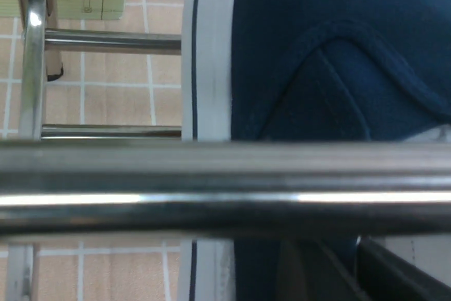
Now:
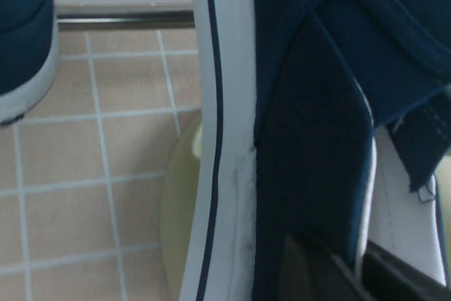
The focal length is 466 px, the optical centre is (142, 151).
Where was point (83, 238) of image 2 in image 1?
out of view
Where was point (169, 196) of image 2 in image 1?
out of view
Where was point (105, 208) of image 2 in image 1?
out of view
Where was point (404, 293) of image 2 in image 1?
on the gripper
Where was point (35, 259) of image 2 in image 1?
out of view
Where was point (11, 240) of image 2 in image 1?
out of view
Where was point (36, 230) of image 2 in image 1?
out of view
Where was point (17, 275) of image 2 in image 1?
out of view
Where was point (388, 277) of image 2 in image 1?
on the gripper
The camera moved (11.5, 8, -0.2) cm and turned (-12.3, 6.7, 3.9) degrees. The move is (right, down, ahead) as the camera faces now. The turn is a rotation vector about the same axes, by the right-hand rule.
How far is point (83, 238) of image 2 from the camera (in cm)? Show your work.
Same point in image 1: out of view, so can't triangulate
Depth ≈ 25.8 cm
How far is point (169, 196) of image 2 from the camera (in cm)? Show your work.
Same point in image 1: out of view, so can't triangulate
Depth ≈ 26.3 cm
